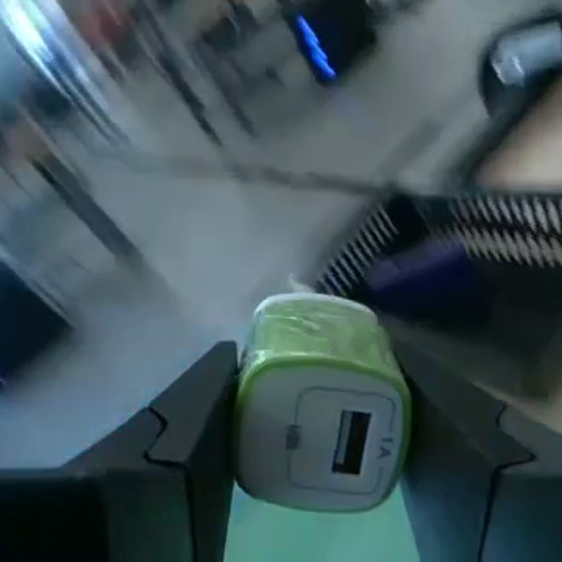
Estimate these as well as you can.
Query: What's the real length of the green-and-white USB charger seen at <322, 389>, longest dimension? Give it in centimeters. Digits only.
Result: 4.3
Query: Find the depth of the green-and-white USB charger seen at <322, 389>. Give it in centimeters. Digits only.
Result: 8.1
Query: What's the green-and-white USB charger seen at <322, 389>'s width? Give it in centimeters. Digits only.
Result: 2.8
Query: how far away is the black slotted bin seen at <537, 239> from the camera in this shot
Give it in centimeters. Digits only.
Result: 29.4
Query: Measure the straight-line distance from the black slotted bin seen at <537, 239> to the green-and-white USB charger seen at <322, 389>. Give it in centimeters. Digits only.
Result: 26.3
